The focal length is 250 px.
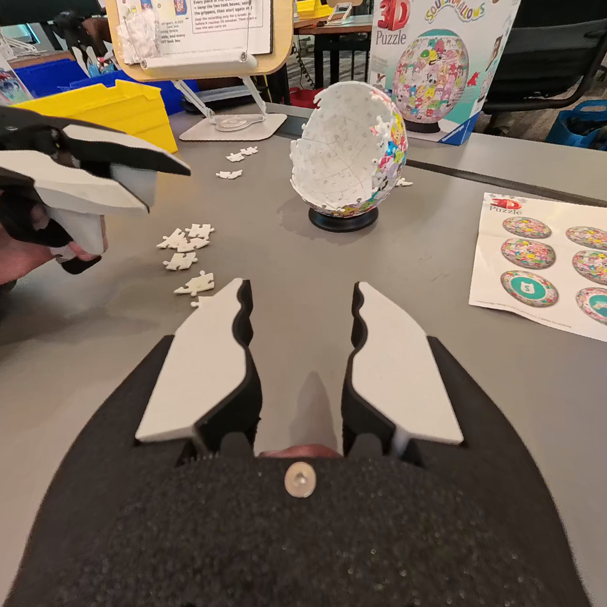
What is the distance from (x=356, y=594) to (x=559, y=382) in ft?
0.736

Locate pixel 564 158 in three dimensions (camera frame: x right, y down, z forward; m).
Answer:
(0.387, -0.215, 0.379)

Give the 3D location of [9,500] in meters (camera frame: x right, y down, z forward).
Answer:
(-0.188, 0.127, 0.163)

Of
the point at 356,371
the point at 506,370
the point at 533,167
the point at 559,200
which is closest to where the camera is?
the point at 356,371

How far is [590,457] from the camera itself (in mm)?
151

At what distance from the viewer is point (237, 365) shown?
0.078 meters

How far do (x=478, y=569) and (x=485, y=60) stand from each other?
1.791 feet

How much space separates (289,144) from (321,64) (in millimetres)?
2768

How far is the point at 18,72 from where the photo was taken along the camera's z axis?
3.516ft

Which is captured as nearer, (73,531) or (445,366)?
(73,531)

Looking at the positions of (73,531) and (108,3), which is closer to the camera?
(73,531)

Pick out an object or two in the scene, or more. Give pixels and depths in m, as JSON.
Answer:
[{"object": "yellow bin", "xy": [108, 108], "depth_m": 0.423}, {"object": "half-built puzzle ball", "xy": [350, 157], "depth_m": 0.278}, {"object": "puzzle box", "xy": [437, 62], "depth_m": 0.391}, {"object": "printed guide sheet", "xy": [545, 259], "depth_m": 0.253}, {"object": "smooth grey table", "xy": [295, 256], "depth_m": 0.293}]

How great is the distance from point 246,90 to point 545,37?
4.433 feet

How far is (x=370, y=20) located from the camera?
1.972 meters

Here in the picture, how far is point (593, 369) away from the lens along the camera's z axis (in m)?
0.183

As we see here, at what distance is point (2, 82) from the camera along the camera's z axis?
69.9cm

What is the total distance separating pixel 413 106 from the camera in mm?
447

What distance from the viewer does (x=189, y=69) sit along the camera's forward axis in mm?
450
